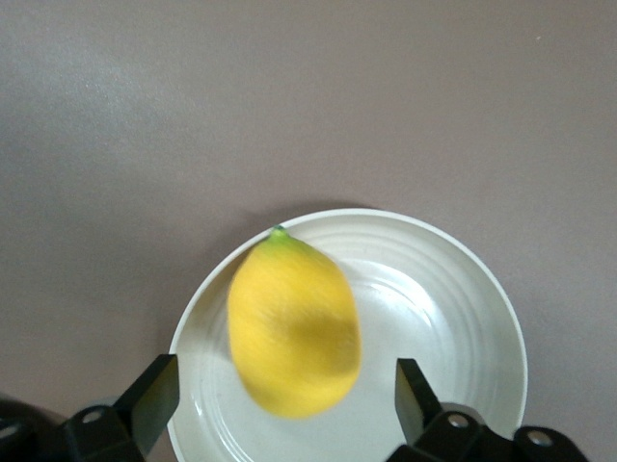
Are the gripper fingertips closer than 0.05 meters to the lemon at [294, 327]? Yep
